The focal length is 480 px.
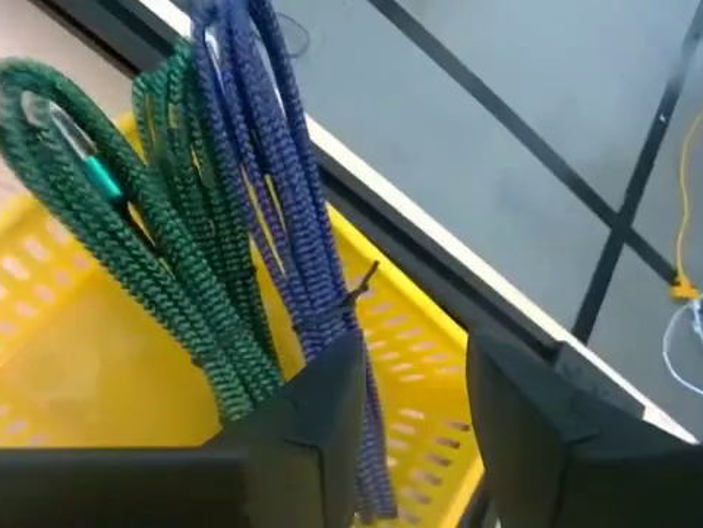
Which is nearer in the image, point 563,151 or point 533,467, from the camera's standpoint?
point 533,467

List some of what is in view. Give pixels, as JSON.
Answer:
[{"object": "green braided USB cable", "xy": [129, 233]}]

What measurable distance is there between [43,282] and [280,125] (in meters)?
0.086

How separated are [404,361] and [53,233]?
116mm

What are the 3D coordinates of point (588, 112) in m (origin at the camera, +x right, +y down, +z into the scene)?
(0.806, -0.516, 1.574)

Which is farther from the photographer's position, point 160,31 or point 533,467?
point 160,31

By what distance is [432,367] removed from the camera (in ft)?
0.548

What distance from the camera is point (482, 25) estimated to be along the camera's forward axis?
1.477 meters

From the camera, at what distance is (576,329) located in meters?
1.365

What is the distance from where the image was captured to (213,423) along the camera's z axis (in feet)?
0.586

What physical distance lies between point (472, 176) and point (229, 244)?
1281 mm

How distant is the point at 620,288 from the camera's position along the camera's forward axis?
4.794 feet

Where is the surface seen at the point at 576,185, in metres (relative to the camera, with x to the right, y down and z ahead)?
(0.719, -0.250, 1.482)

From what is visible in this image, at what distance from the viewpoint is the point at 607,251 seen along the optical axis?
4.829 feet

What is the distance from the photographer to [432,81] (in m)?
1.357

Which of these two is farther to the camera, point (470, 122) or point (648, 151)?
point (648, 151)

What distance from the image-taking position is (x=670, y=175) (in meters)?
1.665

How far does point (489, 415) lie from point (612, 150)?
1777mm
